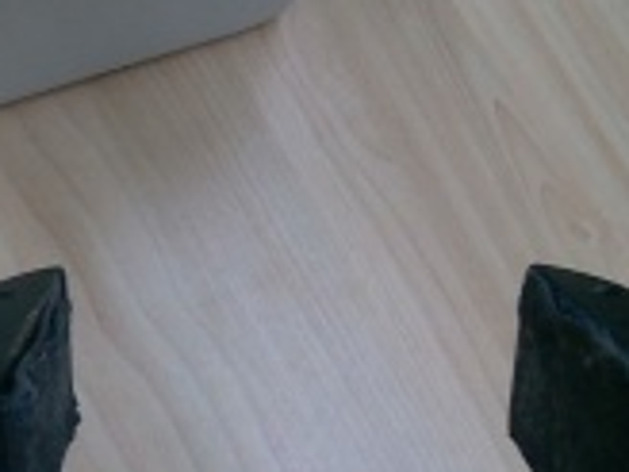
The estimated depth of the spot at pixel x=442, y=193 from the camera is 32.7 cm.
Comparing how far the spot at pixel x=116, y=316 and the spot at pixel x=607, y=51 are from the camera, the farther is the spot at pixel x=607, y=51.
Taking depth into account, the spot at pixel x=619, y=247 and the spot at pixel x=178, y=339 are 18.7 cm apart.
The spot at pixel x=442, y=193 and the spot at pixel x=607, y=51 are 12.0 cm apart.
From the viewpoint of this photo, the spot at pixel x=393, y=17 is 34.9 cm away.
